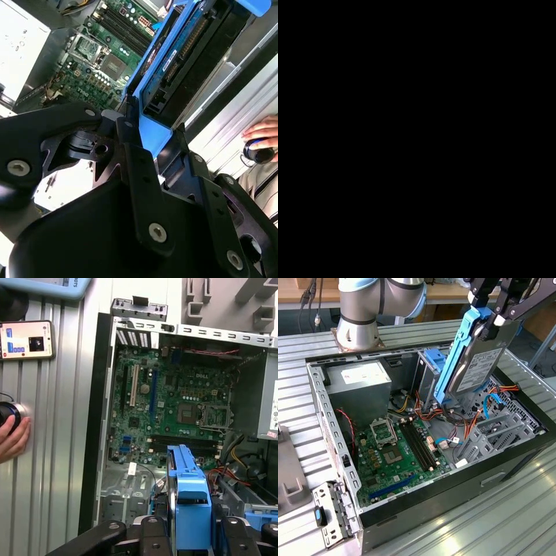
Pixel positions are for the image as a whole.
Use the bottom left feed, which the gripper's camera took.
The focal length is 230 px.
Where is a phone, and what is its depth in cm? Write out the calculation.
Location: (19, 339)
Opposite edges: (18, 321), (20, 359)
Size in the image = √((20 - 18)² + (359 - 321)²) = 38 px
Physical size ≈ 7.7 cm
Distance from the camera = focal length · physical size / size in the image = 230 · 7.7 / 38 = 46.6 cm
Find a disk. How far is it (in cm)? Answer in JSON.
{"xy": [190, 504], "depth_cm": 13.5}
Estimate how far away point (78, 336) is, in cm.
48.7
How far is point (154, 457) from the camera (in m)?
0.491
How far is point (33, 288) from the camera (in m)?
0.447
